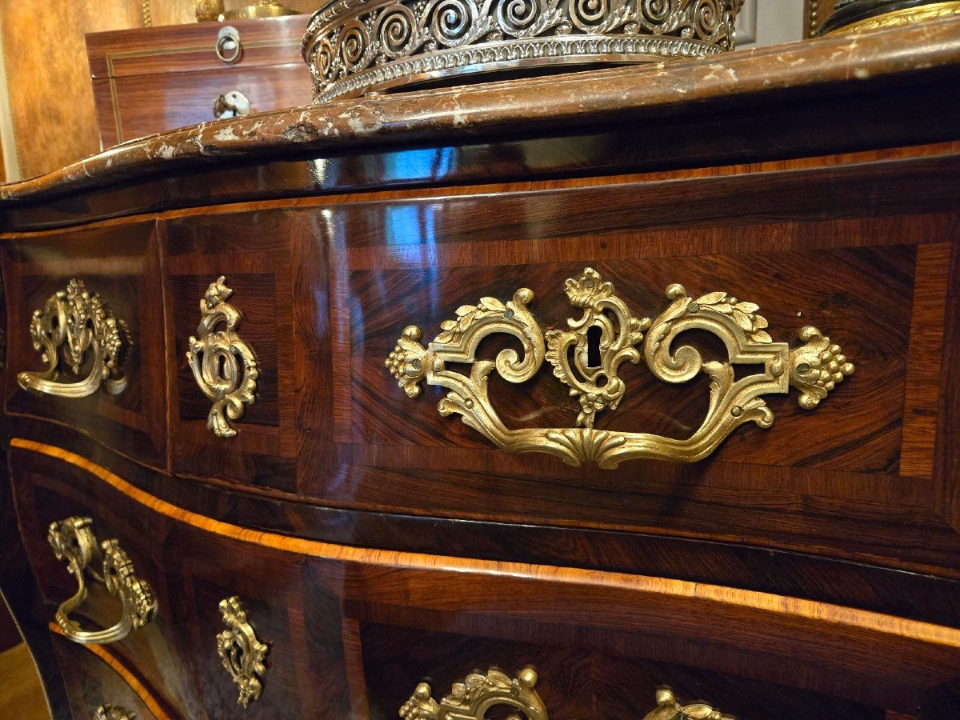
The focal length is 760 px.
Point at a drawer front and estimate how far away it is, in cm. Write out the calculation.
Position in the image: (253, 342)
Edges: (231, 214), (239, 481)
Apparent size = √((239 − 231)² + (481 − 214)²) = 267 px
True size ≈ 15.4 cm
Depth = focal length × true size / apparent size = 760 × 15.4 / 267 = 43.8 cm
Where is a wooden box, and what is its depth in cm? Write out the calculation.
Position in the image: (192, 74)
Edges: (94, 90), (299, 57)
Apparent size = √((299 − 94)² + (90 − 57)²) = 208 px
True size ≈ 24.1 cm
Depth = focal length × true size / apparent size = 760 × 24.1 / 208 = 88.1 cm
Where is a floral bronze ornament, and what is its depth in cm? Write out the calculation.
Position in the image: (609, 356)
Edges: (386, 364), (850, 368)
Apparent size = √((850 − 386)² + (368 − 364)²) = 464 px
True size ≈ 22.5 cm
Depth = focal length × true size / apparent size = 760 × 22.5 / 464 = 36.9 cm
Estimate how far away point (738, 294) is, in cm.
35.4
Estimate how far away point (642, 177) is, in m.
0.360
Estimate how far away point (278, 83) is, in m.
0.867
